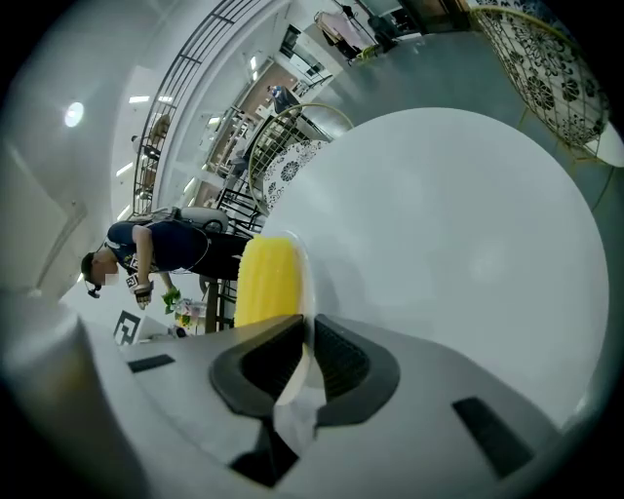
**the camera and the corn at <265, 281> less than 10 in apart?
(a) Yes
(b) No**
(a)

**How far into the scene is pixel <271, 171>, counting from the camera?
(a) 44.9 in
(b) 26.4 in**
(b)

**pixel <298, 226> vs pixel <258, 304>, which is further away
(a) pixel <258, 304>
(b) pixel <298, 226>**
(b)

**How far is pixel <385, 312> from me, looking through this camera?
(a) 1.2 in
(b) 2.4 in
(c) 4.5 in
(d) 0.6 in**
(c)

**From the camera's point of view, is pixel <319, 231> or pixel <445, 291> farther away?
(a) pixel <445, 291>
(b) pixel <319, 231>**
(b)

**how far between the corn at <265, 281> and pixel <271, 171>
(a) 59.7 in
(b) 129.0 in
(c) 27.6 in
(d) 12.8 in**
(c)

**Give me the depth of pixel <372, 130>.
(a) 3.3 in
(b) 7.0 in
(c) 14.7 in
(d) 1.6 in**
(b)

